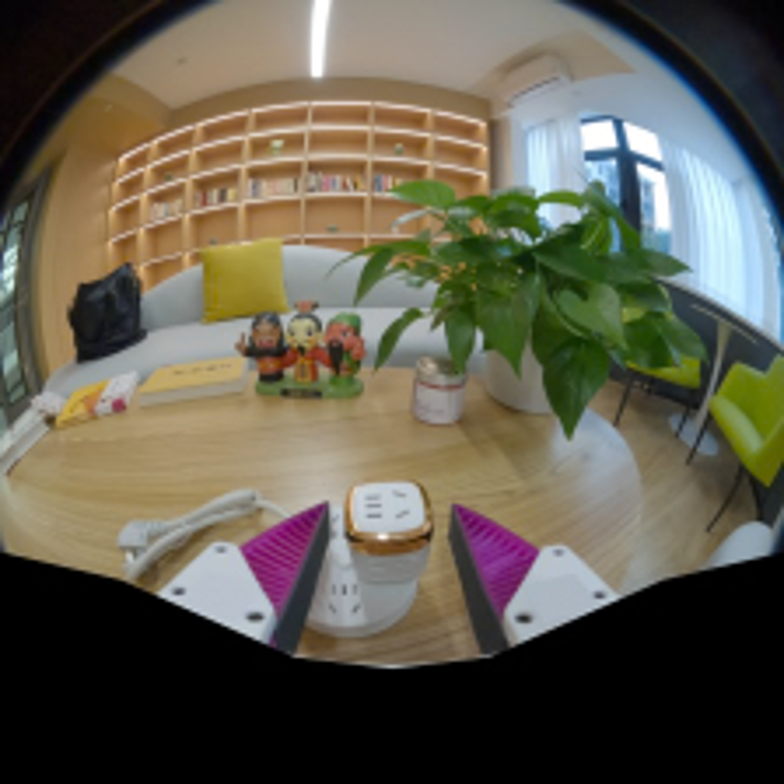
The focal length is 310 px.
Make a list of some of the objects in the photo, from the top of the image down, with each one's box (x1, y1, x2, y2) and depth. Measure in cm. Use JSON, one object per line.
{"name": "green potted plant", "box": [343, 178, 707, 438], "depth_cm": 24.0}
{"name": "yellow pillow", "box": [200, 238, 290, 322], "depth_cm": 114.3}
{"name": "gray sofa", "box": [46, 245, 448, 396], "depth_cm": 102.8}
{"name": "colorful cartoon figurine", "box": [287, 301, 322, 385], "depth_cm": 43.2}
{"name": "colorful cartoon figurine", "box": [234, 312, 298, 385], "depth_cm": 43.4}
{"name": "colorful cartoon figurine", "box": [326, 312, 368, 396], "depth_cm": 43.3}
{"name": "yellow book", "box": [140, 357, 248, 406], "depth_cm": 45.2}
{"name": "white candle jar", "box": [413, 357, 466, 424], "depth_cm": 37.1}

